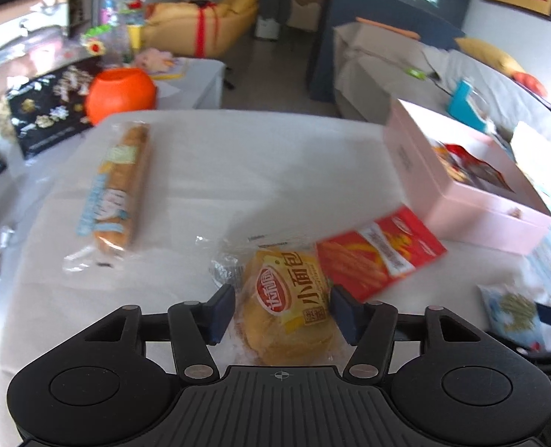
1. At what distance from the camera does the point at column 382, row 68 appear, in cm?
116.0 centimetres
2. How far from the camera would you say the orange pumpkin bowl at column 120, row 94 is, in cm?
41.8 centimetres
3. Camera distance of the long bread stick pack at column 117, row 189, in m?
0.187 metres
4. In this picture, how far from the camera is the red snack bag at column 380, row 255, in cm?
21.1 centimetres
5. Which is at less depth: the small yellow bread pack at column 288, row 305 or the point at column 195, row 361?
The point at column 195, row 361
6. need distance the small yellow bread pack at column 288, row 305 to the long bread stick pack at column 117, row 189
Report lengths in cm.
15.4 centimetres
